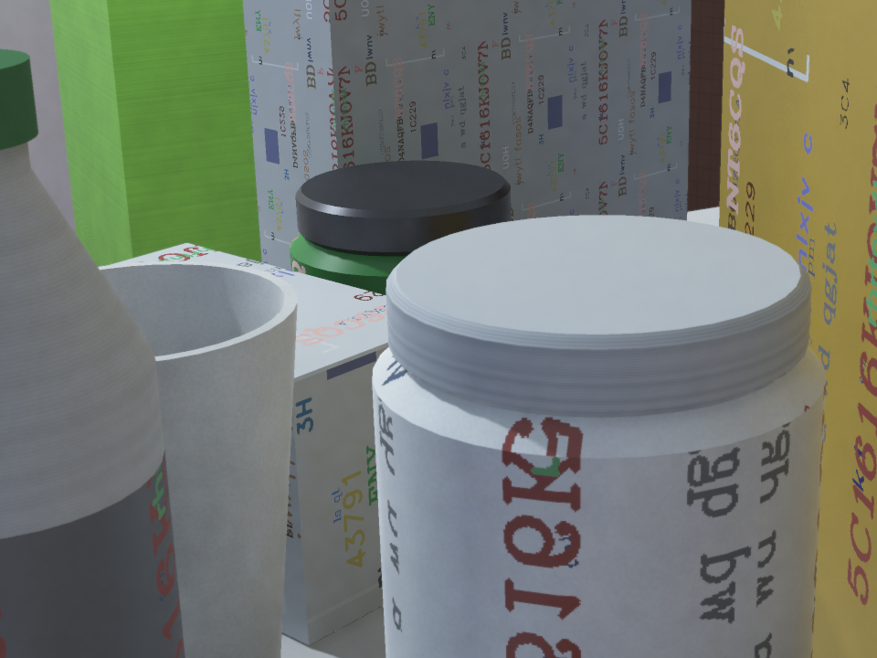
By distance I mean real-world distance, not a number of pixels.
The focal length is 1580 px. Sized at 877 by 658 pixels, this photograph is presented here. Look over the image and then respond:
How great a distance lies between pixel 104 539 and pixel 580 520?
8.1cm

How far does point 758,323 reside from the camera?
26.9 centimetres

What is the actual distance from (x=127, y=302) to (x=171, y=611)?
135 millimetres

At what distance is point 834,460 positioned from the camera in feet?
1.254

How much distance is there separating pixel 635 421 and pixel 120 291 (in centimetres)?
18.5

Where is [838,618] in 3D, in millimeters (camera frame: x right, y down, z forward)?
(98, 71, 388)

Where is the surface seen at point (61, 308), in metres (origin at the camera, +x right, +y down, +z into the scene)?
(-0.063, -0.003, 0.264)

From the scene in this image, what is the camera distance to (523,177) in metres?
0.644

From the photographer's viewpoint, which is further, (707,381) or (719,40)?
(719,40)

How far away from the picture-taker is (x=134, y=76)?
1.909 metres

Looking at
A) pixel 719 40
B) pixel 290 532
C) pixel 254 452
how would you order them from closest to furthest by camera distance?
pixel 254 452 → pixel 290 532 → pixel 719 40

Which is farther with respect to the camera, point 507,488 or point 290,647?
point 290,647

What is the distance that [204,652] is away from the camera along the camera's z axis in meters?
0.375

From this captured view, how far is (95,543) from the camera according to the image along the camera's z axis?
0.883ft

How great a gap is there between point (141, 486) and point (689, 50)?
0.474 m

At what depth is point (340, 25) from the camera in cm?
56.3

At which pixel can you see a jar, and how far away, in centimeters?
(598,444), 26.5 centimeters

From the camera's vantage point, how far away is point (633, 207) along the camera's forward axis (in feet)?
2.279
